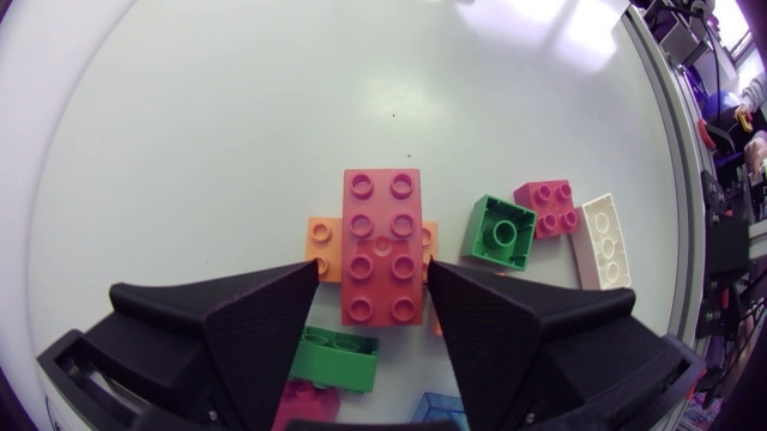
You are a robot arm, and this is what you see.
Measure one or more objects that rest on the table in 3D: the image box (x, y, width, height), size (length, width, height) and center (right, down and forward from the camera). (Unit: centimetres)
green toy brick: [460, 195, 77, 76], [3.7, 3.1, 2.3], [5.9, 1.1, 13.5] cm

